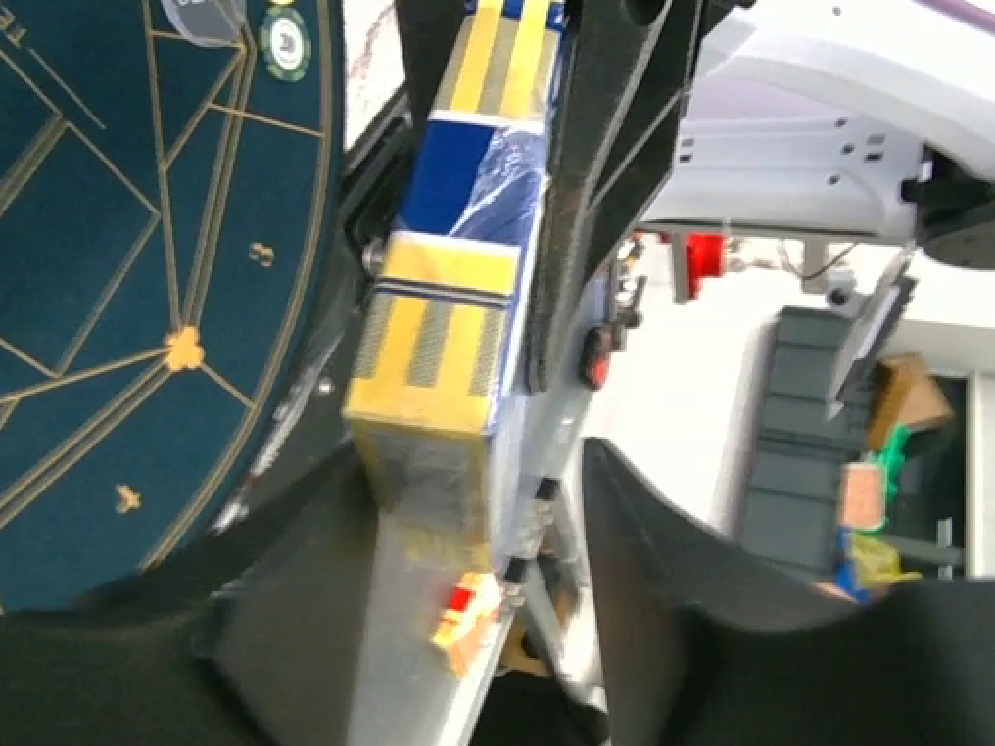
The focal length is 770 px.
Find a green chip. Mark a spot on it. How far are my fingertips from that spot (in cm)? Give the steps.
Where the fingertips would meet: pixel (478, 451), depth ≈ 14.9 cm
Green chip: pixel (283, 32), depth ≈ 41.9 cm
Ahead = object depth − fingertip depth = 41.9 − 14.9 = 27.0 cm
Right of the fingertips ≈ -12.0 cm
Down from the fingertips ≈ -19.6 cm
Straight-line distance = √(ahead² + right² + down²) = √(27.0² + (-12.0)² + (-19.6)²) = 35.5 cm
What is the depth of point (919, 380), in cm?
273.9
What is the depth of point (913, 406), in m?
2.719
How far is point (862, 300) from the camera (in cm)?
94.2
